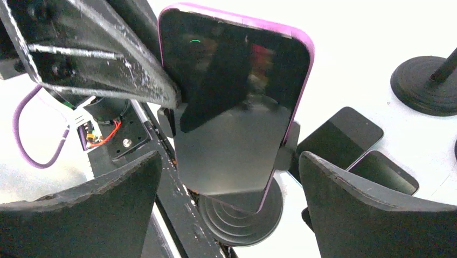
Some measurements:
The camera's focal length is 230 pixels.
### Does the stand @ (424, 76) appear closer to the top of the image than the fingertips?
Yep.

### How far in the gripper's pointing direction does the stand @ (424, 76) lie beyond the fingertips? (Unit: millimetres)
About 214 mm.

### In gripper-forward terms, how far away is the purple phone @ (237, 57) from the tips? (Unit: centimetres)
1.3 cm in the pointing direction.

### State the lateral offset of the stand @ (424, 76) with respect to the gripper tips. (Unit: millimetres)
Probably 308 mm to the right.

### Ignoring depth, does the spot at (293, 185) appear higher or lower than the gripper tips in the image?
In the image, the spot at (293, 185) appears lower than the gripper tips.

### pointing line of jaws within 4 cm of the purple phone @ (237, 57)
nope

